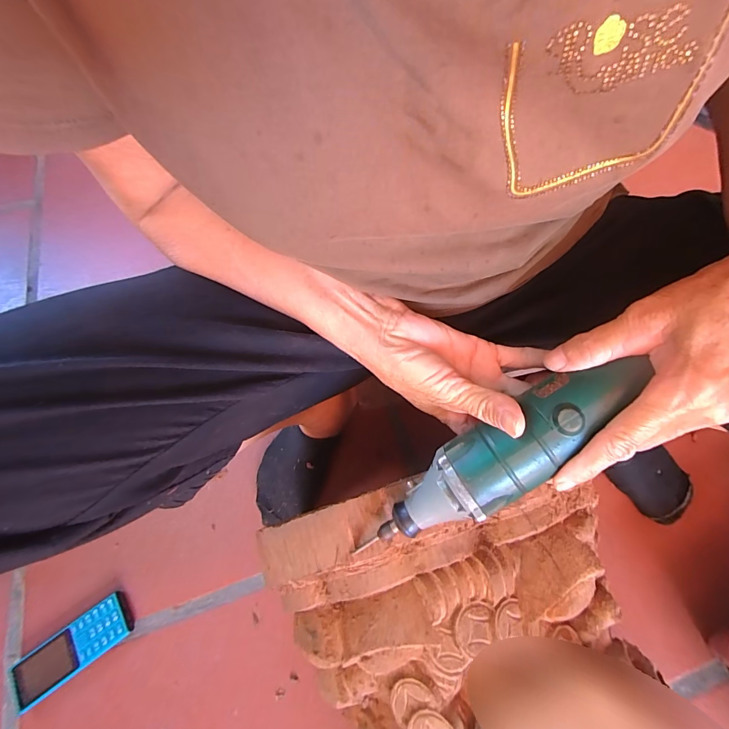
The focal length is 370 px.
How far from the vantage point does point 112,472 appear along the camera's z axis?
0.666ft

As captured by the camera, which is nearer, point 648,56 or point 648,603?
point 648,56

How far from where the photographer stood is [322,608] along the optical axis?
0.959ft

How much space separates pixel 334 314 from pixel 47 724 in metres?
0.56

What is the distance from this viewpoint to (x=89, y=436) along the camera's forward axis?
0.20 meters

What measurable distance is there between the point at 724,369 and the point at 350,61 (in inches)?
8.55

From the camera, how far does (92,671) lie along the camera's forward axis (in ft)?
1.46

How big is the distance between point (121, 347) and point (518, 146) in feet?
0.78

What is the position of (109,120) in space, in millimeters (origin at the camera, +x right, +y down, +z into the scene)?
(-130, -125, 194)

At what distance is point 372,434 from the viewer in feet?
1.71

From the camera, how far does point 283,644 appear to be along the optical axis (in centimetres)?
43.9

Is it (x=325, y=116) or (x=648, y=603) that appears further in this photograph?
(x=648, y=603)

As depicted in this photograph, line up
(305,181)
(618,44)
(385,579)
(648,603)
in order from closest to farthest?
(618,44)
(305,181)
(385,579)
(648,603)

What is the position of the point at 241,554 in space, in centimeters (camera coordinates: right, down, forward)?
(-15.3, 23.9, 48.2)

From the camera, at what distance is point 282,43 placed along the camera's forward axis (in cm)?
13.5

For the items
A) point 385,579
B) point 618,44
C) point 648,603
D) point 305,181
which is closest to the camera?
point 618,44

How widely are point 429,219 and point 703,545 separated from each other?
54.4cm

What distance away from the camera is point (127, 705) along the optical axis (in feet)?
1.44

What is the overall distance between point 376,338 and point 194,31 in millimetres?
184

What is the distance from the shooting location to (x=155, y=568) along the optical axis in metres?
0.48

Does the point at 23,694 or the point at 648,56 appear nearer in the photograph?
the point at 648,56

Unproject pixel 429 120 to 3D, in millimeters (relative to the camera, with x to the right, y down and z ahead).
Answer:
(27, -101, 150)

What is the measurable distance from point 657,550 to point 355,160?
0.56 meters
